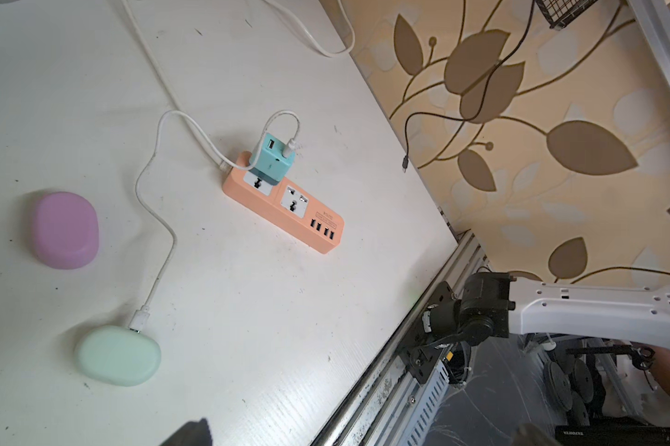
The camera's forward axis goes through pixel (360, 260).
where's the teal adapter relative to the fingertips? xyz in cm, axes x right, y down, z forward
[-9.9, -15.6, 26.0]

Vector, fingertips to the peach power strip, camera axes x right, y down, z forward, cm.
[-9.6, -11.9, 29.3]

